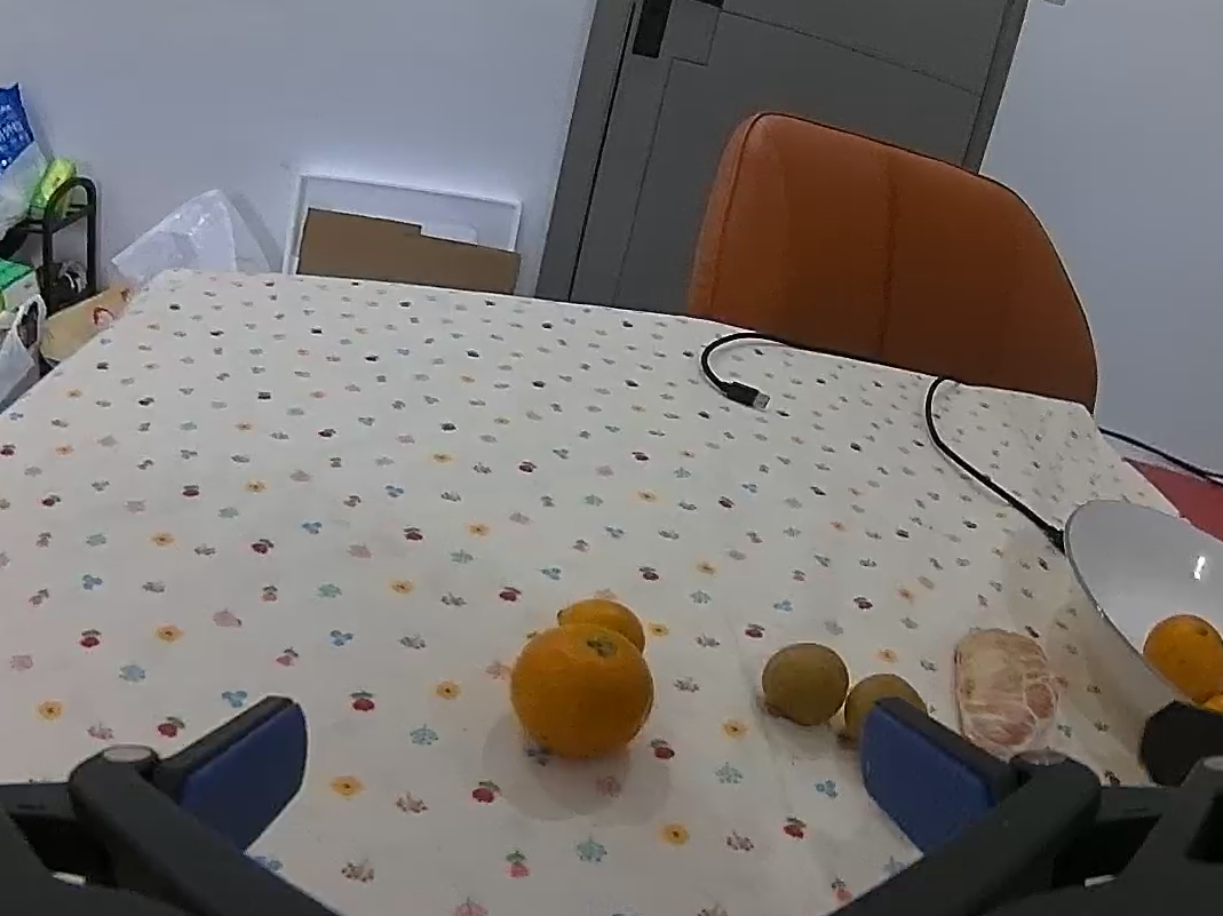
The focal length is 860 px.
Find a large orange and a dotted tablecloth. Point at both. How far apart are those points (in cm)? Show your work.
Large orange: pixel (582, 695), depth ≈ 21.5 cm
Dotted tablecloth: pixel (323, 472), depth ≈ 32.1 cm
Gap across the image ≈ 11.9 cm
Depth gap = 32.1 - 21.5 = 10.6 cm
Total distance = sqrt(gap across the image^2 + depth gap^2) = sqrt(11.9^2 + 10.6^2) = 15.9 cm
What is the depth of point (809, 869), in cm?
20.8
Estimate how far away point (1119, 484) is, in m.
0.508
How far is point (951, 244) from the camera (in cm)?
71.2
